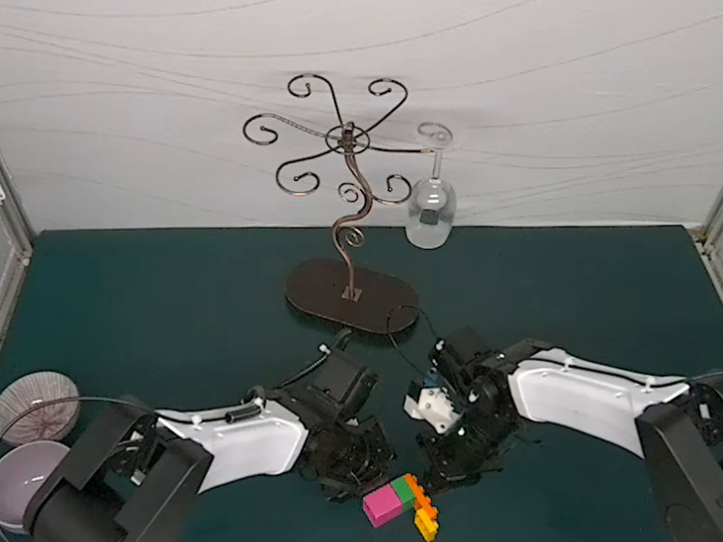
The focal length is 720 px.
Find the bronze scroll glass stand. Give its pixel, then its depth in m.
(335, 292), 1.129 m
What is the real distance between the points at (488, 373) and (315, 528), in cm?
33.6
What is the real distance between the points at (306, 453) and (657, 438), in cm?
32.7
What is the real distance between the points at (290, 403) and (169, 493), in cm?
23.4
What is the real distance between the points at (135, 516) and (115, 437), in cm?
6.2
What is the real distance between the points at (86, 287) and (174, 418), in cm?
67.3
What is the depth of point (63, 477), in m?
0.526
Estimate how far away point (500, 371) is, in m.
0.720
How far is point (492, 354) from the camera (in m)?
0.817
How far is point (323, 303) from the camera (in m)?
1.140
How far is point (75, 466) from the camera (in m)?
0.527
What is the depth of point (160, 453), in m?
0.553
